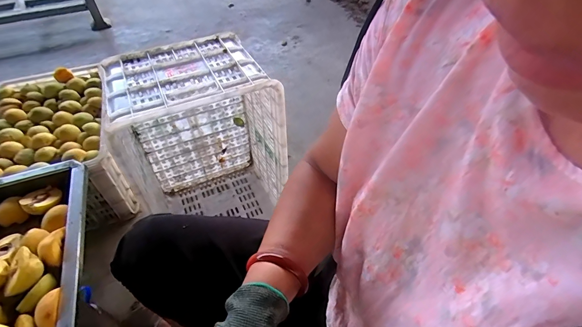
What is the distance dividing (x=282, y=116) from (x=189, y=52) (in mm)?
274

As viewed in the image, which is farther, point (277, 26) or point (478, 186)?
point (277, 26)

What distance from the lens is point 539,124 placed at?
175mm

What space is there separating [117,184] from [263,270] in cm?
79.7

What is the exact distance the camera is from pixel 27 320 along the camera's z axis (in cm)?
42.8

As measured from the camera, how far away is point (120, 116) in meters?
0.593

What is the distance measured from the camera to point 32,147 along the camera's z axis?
0.919 metres

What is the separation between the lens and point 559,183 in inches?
6.48

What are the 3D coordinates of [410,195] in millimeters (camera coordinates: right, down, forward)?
(99, 26, 270)

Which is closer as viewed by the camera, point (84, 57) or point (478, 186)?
point (478, 186)

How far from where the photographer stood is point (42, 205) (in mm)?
564

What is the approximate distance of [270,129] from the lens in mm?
831

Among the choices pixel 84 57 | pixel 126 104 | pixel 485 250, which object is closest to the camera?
pixel 485 250

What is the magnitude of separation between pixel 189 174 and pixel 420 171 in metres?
0.909

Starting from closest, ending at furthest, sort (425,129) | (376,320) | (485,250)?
(485,250) < (425,129) < (376,320)

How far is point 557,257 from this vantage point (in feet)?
0.572

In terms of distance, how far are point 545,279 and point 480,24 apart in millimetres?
156

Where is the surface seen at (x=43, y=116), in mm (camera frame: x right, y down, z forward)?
(-755, -143, 989)

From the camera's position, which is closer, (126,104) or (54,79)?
(126,104)

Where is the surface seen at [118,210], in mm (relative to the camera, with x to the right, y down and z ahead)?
(-536, 145, 1008)

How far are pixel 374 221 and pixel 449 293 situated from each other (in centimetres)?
8.3

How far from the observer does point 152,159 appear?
95.8 centimetres

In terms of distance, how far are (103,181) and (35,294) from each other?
52.6 centimetres
